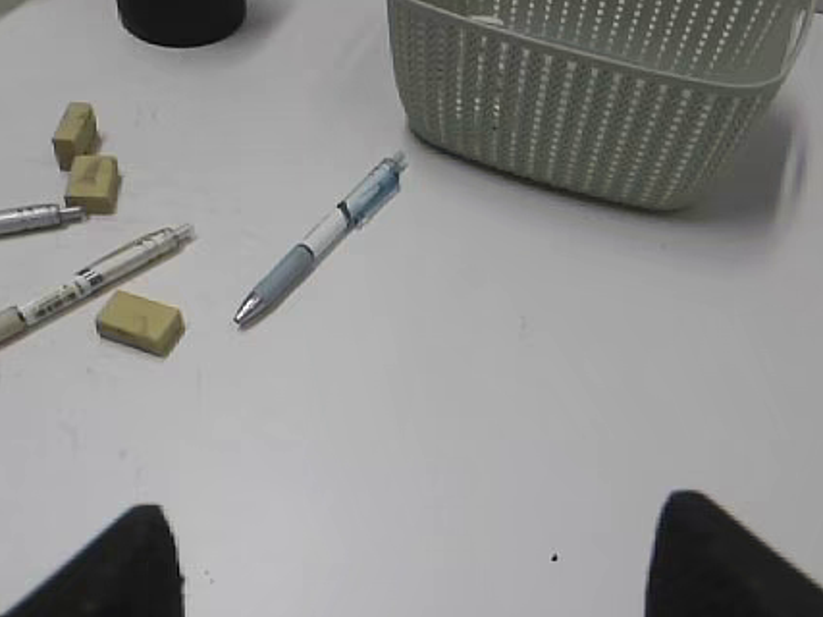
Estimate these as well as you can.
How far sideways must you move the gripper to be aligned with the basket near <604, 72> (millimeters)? Probably 92 mm to the right.
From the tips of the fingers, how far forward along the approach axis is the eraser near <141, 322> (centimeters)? The eraser near <141, 322> is 29.8 cm ahead.
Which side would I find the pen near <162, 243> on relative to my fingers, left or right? Left.
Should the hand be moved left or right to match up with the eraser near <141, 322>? Easy: left.
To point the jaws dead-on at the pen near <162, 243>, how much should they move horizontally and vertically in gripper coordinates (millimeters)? The in-plane displacement from the gripper axis to the pen near <162, 243> amounts to 119 mm to the left and 61 mm down.
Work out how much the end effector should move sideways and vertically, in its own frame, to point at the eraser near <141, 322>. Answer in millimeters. You'd move 119 mm to the left and 82 mm down.
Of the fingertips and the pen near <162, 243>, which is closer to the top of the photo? The pen near <162, 243> is closer to the top edge than the fingertips.
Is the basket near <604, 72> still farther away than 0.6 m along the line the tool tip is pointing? no
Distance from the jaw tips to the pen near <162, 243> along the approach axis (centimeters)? Around 34.9 cm to go.
